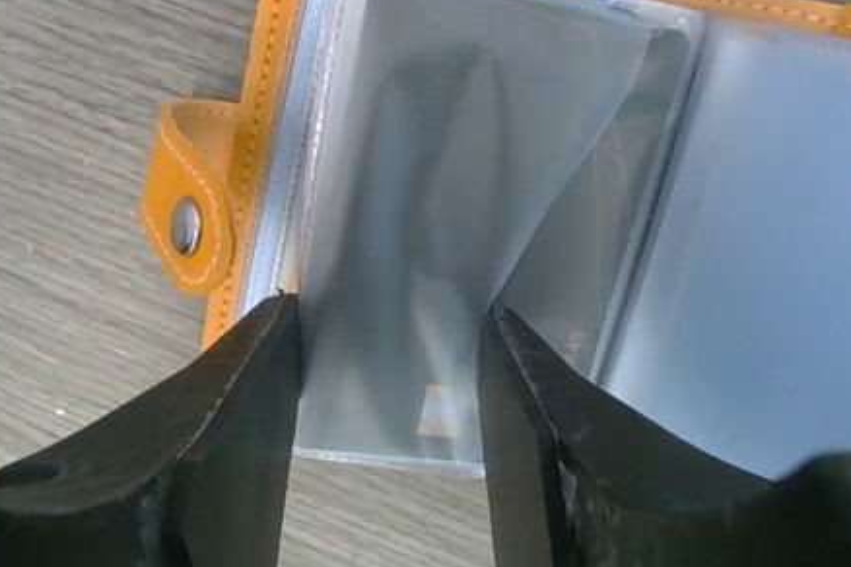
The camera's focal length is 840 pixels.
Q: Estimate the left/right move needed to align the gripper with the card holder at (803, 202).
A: Around 7.2 centimetres right.
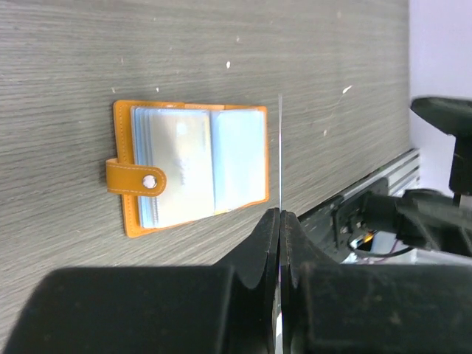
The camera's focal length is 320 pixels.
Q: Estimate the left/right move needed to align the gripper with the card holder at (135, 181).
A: Around 9.9 centimetres left.
